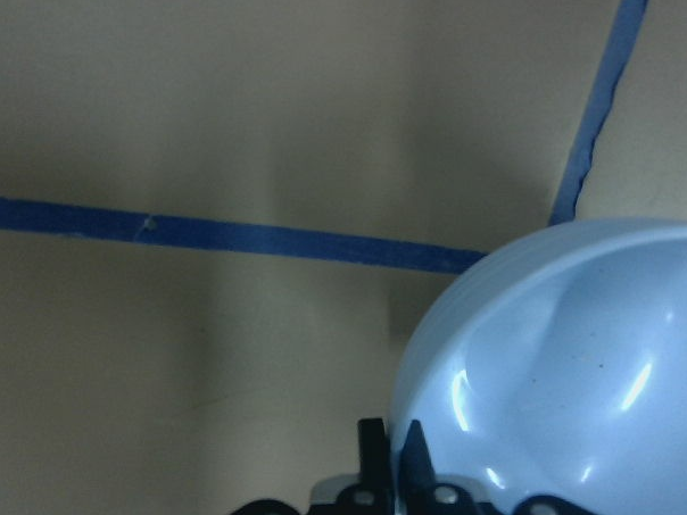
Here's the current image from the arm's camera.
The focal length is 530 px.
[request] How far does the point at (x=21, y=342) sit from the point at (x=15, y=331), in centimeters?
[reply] 0.4 centimeters
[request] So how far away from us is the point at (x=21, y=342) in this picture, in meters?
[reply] 0.172 meters
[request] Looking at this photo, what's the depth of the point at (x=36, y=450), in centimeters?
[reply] 18.8 centimeters
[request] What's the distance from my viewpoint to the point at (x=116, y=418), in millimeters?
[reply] 189 millimeters
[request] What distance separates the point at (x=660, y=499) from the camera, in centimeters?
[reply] 17.9 centimeters
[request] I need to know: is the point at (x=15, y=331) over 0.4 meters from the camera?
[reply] no
